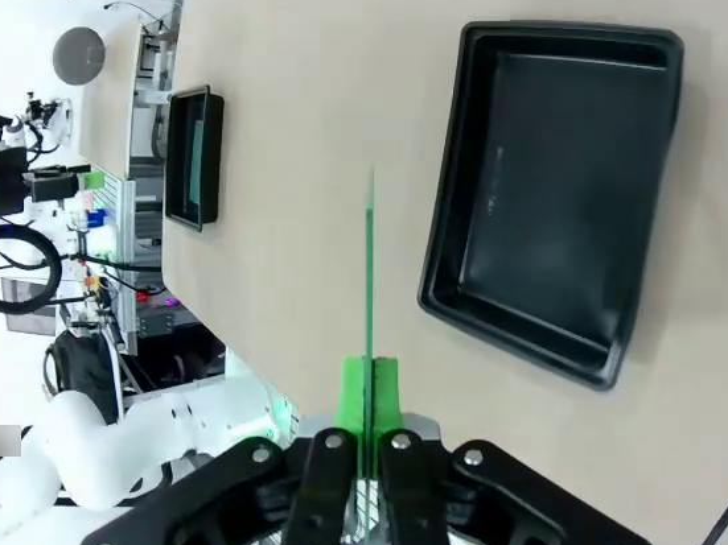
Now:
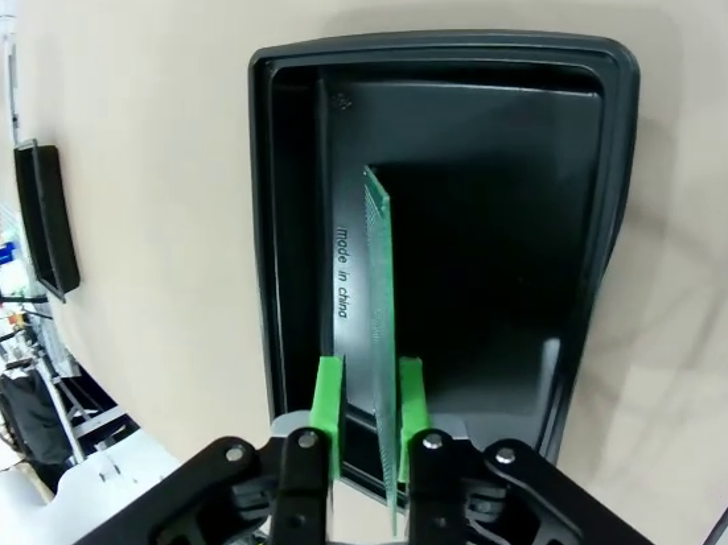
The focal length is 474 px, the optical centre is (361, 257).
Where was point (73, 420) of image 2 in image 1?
[124, 391]
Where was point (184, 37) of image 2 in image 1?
[386, 18]
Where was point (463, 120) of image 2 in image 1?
[586, 81]
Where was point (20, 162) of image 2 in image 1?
[175, 111]
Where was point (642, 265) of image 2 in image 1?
[688, 168]
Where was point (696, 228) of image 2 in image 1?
[719, 145]
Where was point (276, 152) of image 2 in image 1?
[467, 87]
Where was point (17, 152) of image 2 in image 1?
[175, 100]
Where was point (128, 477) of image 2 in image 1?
[198, 419]
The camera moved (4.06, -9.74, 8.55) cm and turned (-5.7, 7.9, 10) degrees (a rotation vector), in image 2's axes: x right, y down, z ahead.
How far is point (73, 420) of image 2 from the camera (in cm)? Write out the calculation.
Match in image 1: (124, 391)
Lens distortion: too large to triangulate
Depth by eye ≈ 170.3 cm
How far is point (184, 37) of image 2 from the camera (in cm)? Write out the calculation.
Match in image 1: (386, 18)
Lens distortion: too large to triangulate
Depth by eye ≈ 24.5 cm
